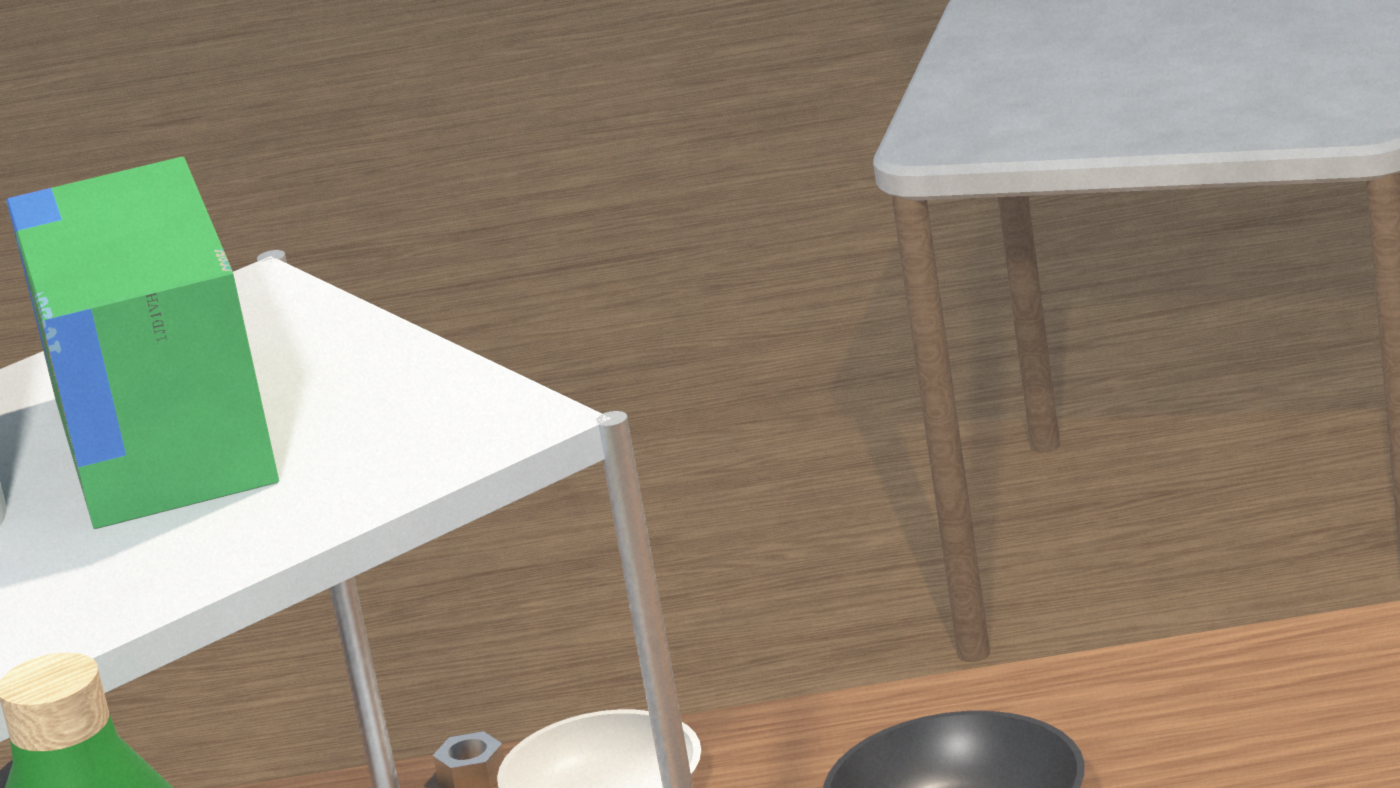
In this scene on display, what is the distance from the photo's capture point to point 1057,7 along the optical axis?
3541mm

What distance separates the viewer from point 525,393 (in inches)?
56.29

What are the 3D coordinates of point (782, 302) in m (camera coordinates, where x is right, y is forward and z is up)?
(0.084, 4.191, 0.094)

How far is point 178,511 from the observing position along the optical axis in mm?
1388

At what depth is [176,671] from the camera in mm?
3677

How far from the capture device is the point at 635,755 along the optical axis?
5.631ft

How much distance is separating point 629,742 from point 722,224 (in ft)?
8.841

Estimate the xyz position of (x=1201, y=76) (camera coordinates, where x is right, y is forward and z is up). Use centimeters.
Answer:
(41.0, 335.2, 26.0)

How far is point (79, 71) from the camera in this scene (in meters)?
5.135

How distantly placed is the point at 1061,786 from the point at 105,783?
1.734ft

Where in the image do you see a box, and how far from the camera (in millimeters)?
[143,342], 1362 millimeters

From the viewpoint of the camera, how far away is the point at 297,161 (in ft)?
15.575

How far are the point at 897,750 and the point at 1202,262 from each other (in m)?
2.514

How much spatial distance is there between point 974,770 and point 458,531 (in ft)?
7.241

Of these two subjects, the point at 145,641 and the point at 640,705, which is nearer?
the point at 145,641

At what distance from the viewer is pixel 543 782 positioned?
5.602ft

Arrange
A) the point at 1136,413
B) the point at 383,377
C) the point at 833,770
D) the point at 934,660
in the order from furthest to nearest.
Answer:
the point at 1136,413
the point at 934,660
the point at 833,770
the point at 383,377

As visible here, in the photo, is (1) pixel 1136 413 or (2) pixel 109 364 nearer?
(2) pixel 109 364
